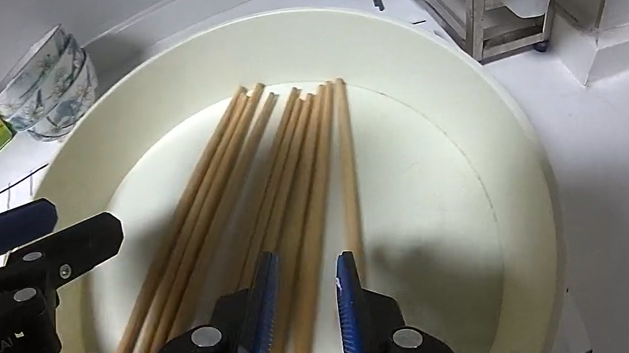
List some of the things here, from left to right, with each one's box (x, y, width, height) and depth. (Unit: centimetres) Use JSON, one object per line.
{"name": "patterned ceramic bowl", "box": [28, 55, 70, 85], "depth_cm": 33.3}
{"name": "wooden chopstick", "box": [167, 93, 110, 247], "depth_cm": 20.0}
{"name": "wooden chopstick", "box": [223, 87, 78, 205], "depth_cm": 21.2}

